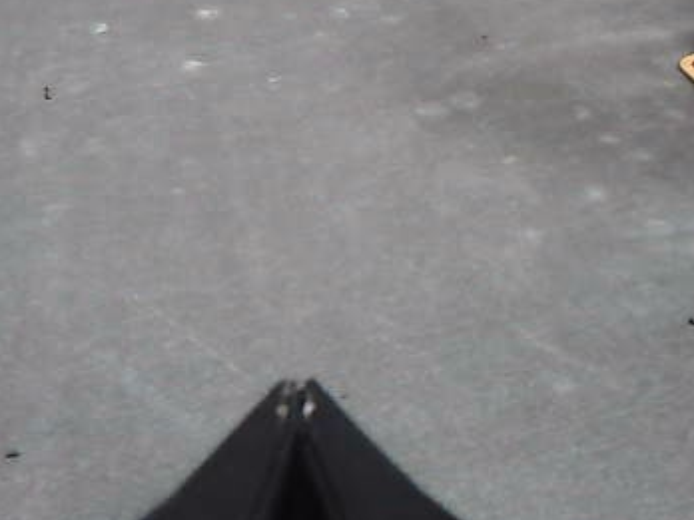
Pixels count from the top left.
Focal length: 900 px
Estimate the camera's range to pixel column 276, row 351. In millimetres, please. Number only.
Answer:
300
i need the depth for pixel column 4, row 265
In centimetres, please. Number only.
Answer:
34
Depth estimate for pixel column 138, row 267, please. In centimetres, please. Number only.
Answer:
34
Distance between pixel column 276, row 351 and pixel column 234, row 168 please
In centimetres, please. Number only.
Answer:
12
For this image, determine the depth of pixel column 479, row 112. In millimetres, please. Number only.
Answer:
424
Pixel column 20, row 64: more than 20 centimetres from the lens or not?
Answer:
Yep
